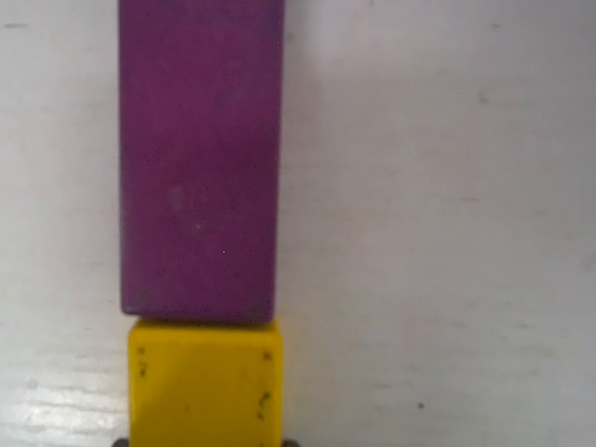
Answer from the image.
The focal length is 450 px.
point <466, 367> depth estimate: 103 millimeters.
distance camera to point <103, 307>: 91 millimeters.
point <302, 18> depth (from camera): 88 millimeters.
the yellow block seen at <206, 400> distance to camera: 80 millimeters.
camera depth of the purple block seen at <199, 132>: 74 millimeters.
